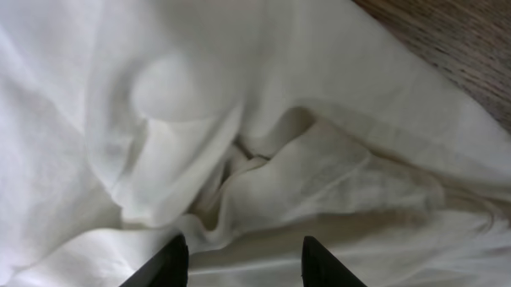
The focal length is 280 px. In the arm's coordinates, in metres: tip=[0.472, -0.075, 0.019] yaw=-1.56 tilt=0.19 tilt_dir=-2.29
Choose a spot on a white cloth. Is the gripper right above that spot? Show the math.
White cloth: at (127, 84)
Spot straight below the gripper: (242, 235)
Gap right in the picture ≈ -0.030 m
Gap up in the picture ≈ 0.054 m
Picture right, in the arm's axes = (cos(yaw), sin(yaw)) = (cos(-1.56), sin(-1.56)) = (0.011, -1.000)
Picture up, in the arm's axes = (-sin(yaw), cos(yaw)) = (1.000, 0.011)
Move = gap right × picture right + gap up × picture up = -0.030 × (0.011, -1.000) + 0.054 × (1.000, 0.011) = (0.054, 0.031) m
Target = tip + move = (0.472, -0.075) + (0.054, 0.031) = (0.526, -0.044) m
Distance to move = √(0.054² + 0.031²) = 0.062 m
Lined up (within 0.02 m)? 0.062 ≥ 0.02, so no
